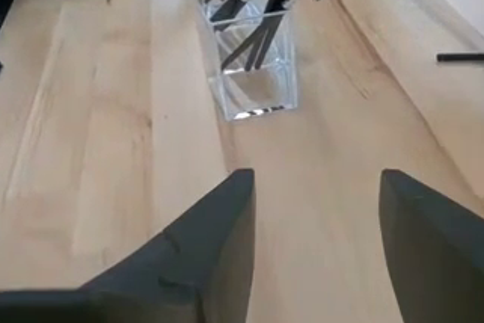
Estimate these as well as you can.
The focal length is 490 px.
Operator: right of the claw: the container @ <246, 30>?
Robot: No
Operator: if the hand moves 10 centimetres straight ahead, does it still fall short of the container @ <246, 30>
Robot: Yes
